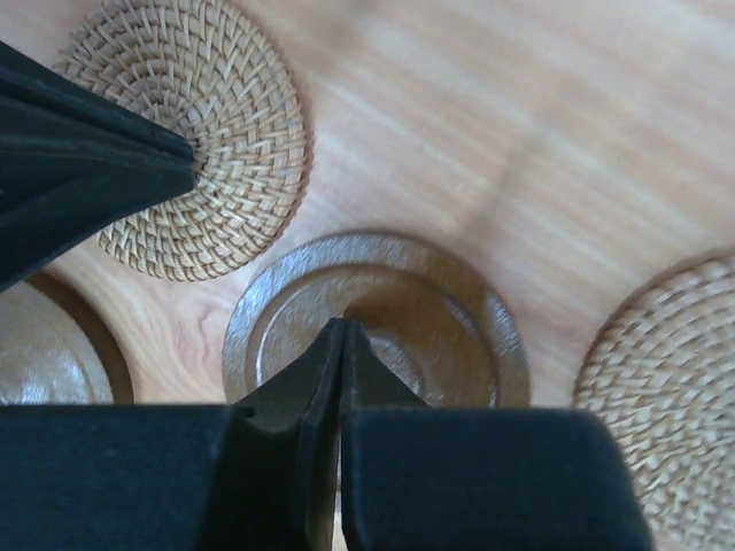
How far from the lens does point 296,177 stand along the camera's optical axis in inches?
6.01

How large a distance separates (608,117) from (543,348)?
75 mm

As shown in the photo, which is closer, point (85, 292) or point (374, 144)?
point (374, 144)

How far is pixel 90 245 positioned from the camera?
177 millimetres

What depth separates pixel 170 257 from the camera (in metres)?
0.17

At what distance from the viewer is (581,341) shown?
14.8cm

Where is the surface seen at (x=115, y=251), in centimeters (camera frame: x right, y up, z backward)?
(-9.8, 0.8, -17.4)

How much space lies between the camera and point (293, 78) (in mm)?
145

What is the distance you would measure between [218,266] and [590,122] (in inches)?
5.28

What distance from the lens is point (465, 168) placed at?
0.14 meters

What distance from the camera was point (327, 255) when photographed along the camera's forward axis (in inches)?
5.84

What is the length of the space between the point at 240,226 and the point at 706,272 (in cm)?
15.1

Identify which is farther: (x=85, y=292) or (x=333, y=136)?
(x=85, y=292)

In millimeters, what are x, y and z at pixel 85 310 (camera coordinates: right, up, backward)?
(-115, -16, -182)

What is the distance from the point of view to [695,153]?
0.13 m

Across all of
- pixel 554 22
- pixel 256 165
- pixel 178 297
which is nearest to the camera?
pixel 554 22

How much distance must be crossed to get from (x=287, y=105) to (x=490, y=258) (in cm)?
8.4

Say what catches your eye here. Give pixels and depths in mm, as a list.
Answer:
- dark brown coaster (459, 333): 147 mm
